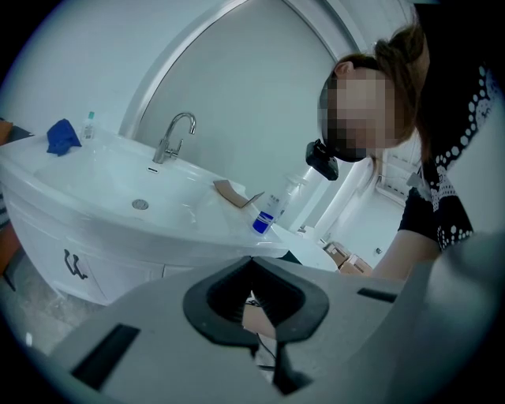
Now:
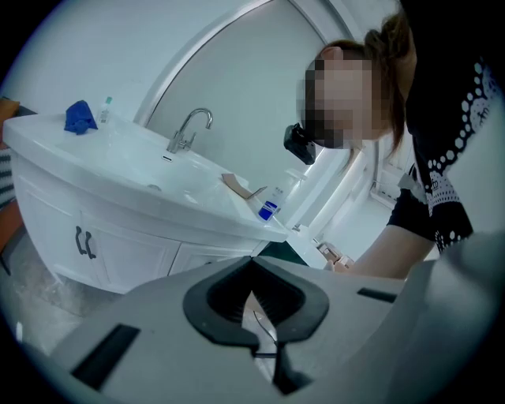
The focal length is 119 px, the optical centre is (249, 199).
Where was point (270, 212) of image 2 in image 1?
[265, 224]
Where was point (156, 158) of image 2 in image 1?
[141, 170]
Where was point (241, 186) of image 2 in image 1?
[237, 193]
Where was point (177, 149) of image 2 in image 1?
[164, 159]
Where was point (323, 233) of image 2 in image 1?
[330, 233]
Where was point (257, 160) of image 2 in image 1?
[254, 163]
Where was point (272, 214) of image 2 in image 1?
[269, 225]
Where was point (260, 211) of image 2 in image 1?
[255, 224]
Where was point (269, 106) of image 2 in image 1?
[262, 103]
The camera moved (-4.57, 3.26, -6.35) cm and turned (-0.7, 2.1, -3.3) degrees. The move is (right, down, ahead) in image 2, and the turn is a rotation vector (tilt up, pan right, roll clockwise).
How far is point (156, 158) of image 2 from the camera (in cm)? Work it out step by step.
Match in image 1: (141, 170)
Lens distortion: too large to triangulate
Estimated depth ≈ 43.7 cm
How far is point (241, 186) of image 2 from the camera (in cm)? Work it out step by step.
Match in image 1: (237, 193)
Lens distortion: small
Corrected for the turn = (237, 193) rotated by (0.7, -2.1, 3.3) degrees = (233, 191)
Shift in x = 233 − 241 = -8 px, too small to triangulate
Estimated depth ≈ 75.0 cm
